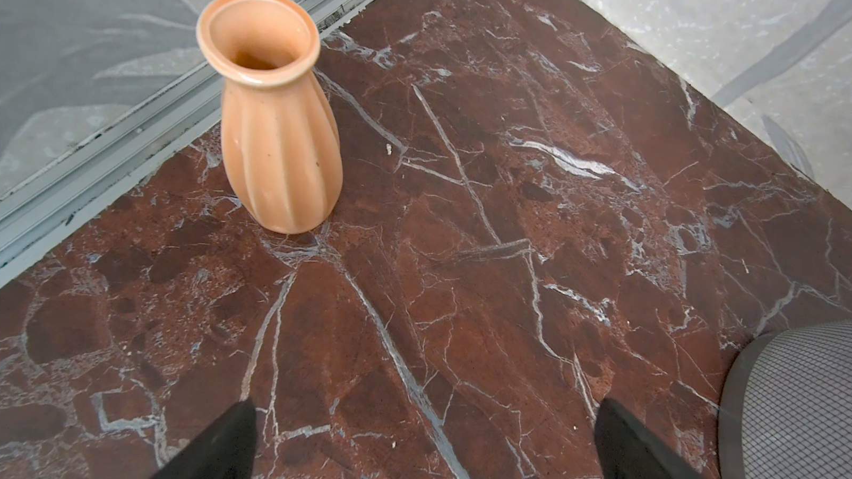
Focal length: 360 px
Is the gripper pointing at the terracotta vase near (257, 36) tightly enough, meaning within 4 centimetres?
no

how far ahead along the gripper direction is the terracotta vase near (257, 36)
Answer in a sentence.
The gripper's remaining advance to be level with the terracotta vase near (257, 36) is 8.8 centimetres.

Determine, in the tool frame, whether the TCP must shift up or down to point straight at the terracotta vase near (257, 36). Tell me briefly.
The gripper should go up.

